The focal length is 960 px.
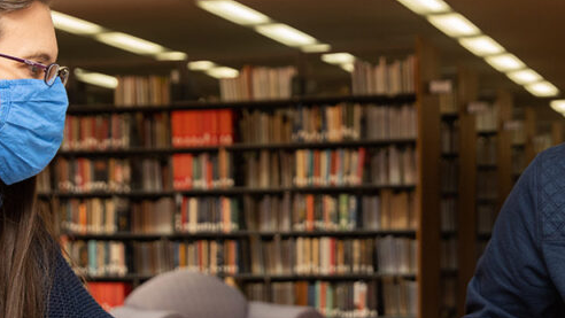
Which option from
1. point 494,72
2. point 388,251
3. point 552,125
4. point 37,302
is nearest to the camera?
point 37,302

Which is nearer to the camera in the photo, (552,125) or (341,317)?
(341,317)

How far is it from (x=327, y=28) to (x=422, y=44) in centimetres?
137

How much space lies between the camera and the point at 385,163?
271 inches

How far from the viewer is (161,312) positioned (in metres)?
4.89

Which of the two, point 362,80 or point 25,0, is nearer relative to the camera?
point 25,0

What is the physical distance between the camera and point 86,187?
24.5 ft

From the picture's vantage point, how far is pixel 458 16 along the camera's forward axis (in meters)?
7.46

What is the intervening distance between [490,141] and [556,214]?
7.53m

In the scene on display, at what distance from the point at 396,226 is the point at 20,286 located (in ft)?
18.5

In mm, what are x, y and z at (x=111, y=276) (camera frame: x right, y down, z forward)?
(-1293, 893, 7399)

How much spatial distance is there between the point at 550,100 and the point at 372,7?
5.99 metres

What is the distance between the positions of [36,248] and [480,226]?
754 cm

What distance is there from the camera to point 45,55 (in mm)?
1438

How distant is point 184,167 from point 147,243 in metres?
0.68

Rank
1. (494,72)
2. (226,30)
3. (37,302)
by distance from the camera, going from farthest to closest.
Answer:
(494,72) → (226,30) → (37,302)

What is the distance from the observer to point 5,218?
1438mm

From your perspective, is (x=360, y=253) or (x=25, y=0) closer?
(x=25, y=0)

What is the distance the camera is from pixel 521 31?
8.01m

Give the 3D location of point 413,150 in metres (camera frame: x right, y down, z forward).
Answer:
(0.95, -0.06, 6.89)

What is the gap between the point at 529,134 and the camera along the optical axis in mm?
10318

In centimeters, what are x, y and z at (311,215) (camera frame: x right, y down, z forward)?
(22, 41, 700)

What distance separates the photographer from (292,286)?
6999 mm
